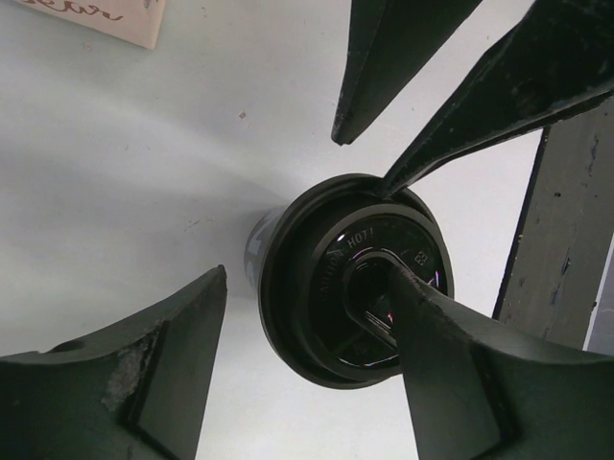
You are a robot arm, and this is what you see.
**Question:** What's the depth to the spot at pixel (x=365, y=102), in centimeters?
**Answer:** The spot at pixel (x=365, y=102) is at a depth of 13.1 centimeters.

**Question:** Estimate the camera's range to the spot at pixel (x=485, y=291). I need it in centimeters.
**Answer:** Measured from the camera, the spot at pixel (x=485, y=291) is 31.1 centimeters away.

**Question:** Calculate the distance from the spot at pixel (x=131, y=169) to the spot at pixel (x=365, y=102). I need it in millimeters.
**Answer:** The direct distance between the spot at pixel (x=131, y=169) and the spot at pixel (x=365, y=102) works out to 138 millimeters.

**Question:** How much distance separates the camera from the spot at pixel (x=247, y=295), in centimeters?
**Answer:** Measured from the camera, the spot at pixel (x=247, y=295) is 23.4 centimeters away.

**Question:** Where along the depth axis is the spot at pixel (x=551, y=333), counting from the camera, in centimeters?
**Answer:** Relative to the camera, the spot at pixel (x=551, y=333) sits at a depth of 34.0 centimeters.

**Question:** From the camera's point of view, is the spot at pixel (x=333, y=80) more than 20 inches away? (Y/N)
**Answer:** N

